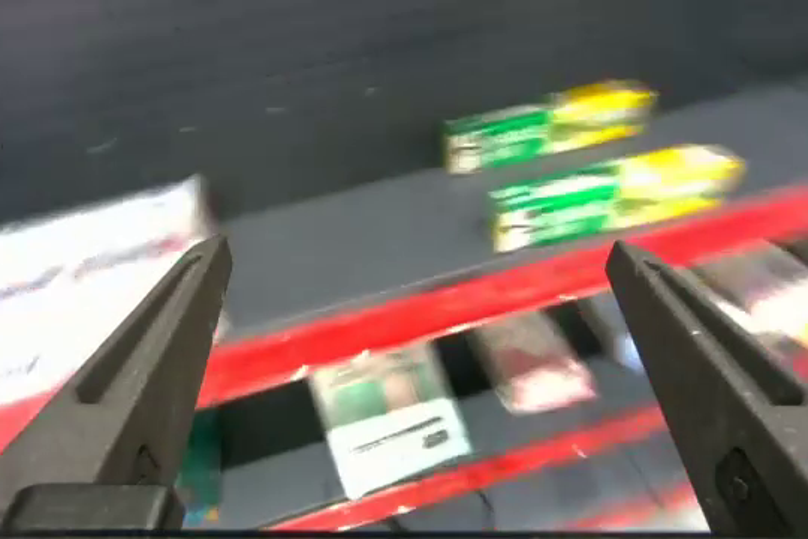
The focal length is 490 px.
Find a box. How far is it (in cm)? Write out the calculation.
Location: (590, 114)
Edges: (543, 101), (555, 151)
Apparent size = √((555 − 543)² + (151 − 101)²) = 51 px
Physical size ≈ 4.6 cm
Depth = focal length × physical size ÷ apparent size = 490 × 4.6 ÷ 51 = 44.2 cm
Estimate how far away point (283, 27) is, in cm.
46.6
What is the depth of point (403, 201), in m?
0.422
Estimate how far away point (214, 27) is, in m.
0.460
